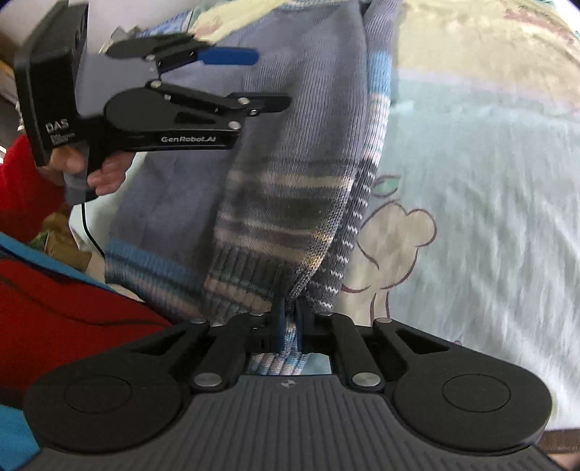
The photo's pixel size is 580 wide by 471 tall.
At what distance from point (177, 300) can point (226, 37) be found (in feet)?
1.34

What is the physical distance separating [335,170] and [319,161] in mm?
16

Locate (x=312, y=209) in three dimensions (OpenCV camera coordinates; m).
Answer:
(0.016, -0.017, 0.185)

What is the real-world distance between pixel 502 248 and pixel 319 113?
0.18 meters

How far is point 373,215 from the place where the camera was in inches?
7.37

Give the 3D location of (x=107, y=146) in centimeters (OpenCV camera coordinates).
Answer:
(-11.9, -5.8, 14.1)

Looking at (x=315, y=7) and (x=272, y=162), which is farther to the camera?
(x=315, y=7)

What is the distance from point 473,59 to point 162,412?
34.6cm

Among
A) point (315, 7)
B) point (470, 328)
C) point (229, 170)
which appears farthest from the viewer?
point (315, 7)

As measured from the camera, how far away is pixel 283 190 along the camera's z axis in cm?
20.2

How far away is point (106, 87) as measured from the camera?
124mm

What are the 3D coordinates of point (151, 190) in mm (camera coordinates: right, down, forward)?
(-162, -52, 286)

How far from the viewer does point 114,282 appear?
0.897 feet

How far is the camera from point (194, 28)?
45.7 centimetres

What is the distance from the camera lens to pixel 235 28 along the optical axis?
37.3cm

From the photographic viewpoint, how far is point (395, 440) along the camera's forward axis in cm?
3.8

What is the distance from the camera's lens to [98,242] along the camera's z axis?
1.037 ft

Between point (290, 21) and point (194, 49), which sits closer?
point (194, 49)

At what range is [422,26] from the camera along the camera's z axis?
0.23 m

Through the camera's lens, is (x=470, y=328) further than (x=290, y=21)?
No

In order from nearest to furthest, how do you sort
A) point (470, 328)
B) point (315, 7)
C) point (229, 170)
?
point (470, 328) < point (229, 170) < point (315, 7)

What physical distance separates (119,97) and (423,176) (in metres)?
0.22

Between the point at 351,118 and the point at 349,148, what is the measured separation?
0.098 feet
